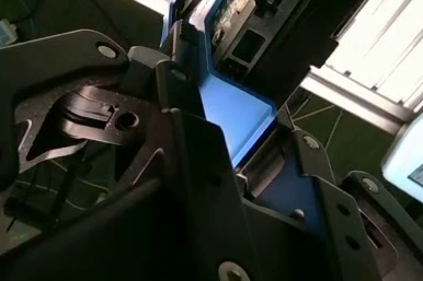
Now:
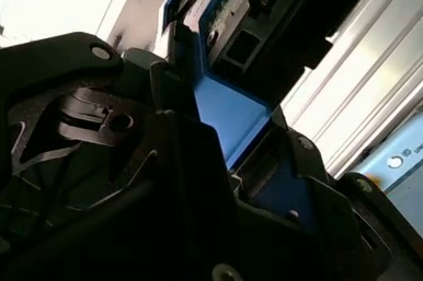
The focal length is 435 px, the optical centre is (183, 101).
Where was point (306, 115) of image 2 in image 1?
[399, 21]
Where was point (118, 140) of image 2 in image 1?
on the gripper
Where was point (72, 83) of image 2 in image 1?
on the gripper
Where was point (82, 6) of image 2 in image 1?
out of view
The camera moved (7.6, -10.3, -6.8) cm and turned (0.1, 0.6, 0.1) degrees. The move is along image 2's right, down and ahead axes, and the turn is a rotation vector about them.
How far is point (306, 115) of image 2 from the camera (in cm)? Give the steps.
Same point in image 1: (399, 21)
Lens distortion: small
Corrected for the turn = (399, 21) rotated by (-0.1, -0.6, -0.1) degrees = (393, 22)
Shift in y = 22 - 115 = -93 px
Pixels from centre = 22 - 101 = -79 px
Depth = (focal length * move down - pixels from centre * move ahead) / shift = (435 * (-10.3) - (-79) * (-6.8)) / (-93) = (-4480.5 - 537.2) / (-93) = -5017.7 / (-93) = 54.0 cm
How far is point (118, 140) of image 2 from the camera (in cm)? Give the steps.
Same point in image 1: it moves with the camera, so can't triangulate
Depth ≈ 11.2 cm
